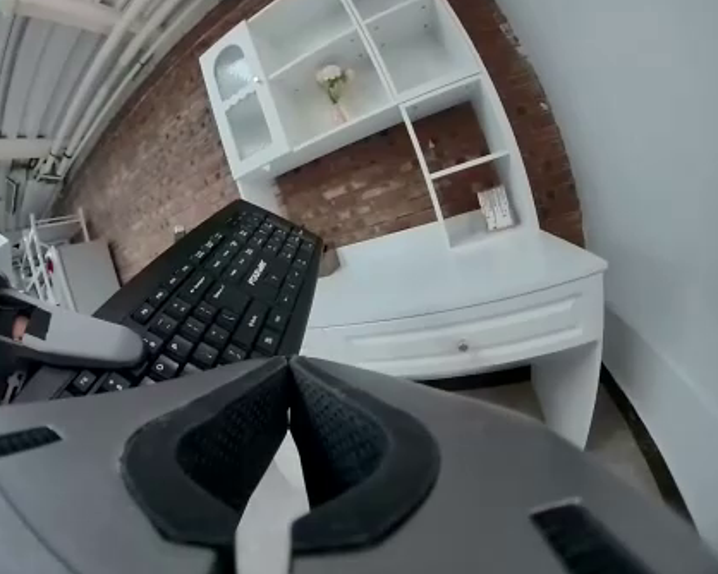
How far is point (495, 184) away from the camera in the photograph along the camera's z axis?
103.3cm

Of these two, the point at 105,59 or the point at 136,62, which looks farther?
the point at 136,62

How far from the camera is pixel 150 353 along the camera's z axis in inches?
5.55

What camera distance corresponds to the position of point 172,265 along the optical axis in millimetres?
193

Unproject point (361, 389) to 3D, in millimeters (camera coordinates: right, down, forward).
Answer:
(2, 34, 88)

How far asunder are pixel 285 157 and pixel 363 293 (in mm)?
602

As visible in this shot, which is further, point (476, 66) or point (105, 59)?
point (105, 59)

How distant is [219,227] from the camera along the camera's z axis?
255 mm

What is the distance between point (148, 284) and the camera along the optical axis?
168 millimetres

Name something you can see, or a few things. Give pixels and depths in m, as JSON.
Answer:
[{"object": "keyboard", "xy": [213, 286], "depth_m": 0.207}]

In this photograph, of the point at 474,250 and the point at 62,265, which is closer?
the point at 474,250

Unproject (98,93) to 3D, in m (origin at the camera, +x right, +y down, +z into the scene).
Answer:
(-1.889, -1.383, 0.949)

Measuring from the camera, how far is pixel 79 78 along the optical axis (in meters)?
0.88

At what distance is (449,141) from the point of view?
3.293ft

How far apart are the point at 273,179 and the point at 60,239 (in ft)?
11.06

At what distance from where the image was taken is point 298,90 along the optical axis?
0.93 metres

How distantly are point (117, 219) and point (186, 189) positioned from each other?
43.88 inches

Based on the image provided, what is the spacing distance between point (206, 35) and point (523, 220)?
1.99 metres
